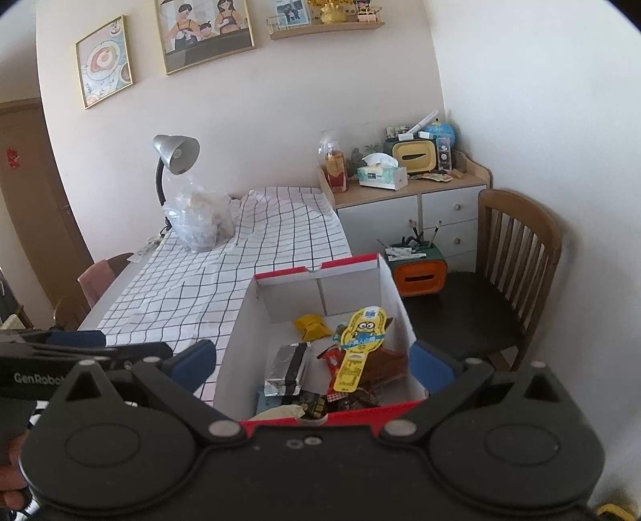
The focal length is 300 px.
(1) Depth of the red-and-white cardboard box seen at 240,333 from the viewer? Use cm.
Solution: 39.0
(2) Which sits closer to the camera, the yellow cartoon-figure packet seen at 360,345 or the wooden chair seen at 516,257, in this frame?
Solution: yellow cartoon-figure packet
(3) Which one is less deep in the scene, the cluttered drawer cabinet seen at 416,209 or the silver-and-black wrapped bar seen at 289,365?
Solution: silver-and-black wrapped bar
(4) From the viewpoint of this shot, is the spot at pixel 440,237 under 43 cm away?
Solution: nope
(5) From this vantage point, how far off is the spot at pixel 525,241? Use cm.
Solution: 76.0
(6) Compute the depth of the small orange-fronted holder seen at 418,273 in camera coordinates. Use cm.
Solution: 89.1
(7) Is the spot at pixel 433,59 more remote from the camera than the spot at pixel 344,301?
Solution: yep
